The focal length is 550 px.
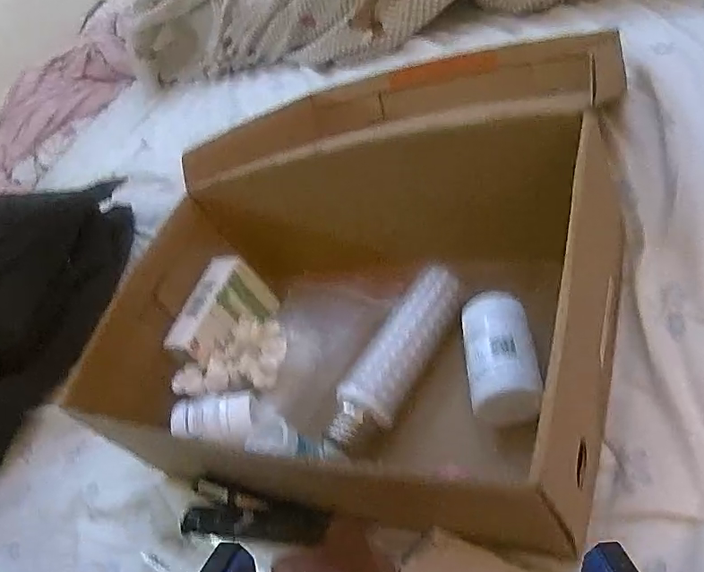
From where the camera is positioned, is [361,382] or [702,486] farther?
[361,382]

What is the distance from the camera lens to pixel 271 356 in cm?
33.3

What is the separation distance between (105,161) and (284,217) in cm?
71.4

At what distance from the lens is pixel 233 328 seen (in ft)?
1.107

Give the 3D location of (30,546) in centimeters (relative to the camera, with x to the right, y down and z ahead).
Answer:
(-28.5, 20.3, 37.9)

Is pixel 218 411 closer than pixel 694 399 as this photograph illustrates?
No

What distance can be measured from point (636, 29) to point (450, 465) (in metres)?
0.395

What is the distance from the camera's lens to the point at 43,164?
124.9 centimetres

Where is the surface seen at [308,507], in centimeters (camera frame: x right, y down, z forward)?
(-2.2, 10.2, 24.2)

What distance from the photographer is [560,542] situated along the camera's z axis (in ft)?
0.561

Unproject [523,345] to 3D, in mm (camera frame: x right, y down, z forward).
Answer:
(77, 26, 240)

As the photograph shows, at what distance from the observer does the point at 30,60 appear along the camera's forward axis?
4.396ft

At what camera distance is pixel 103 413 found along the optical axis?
0.965 feet

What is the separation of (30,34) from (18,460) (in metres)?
1.406

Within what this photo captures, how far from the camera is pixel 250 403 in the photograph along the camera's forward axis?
11.57 inches

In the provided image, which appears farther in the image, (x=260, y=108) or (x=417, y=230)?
(x=260, y=108)

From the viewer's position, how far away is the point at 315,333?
0.339 meters

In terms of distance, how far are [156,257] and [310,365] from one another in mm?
123

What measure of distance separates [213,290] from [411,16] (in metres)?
0.360

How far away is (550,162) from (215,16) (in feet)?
2.300

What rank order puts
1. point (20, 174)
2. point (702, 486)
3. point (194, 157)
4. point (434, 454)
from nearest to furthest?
point (702, 486) → point (434, 454) → point (194, 157) → point (20, 174)

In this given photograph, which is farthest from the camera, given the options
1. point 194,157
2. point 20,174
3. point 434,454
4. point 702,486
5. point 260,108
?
point 20,174

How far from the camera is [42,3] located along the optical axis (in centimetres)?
131.3
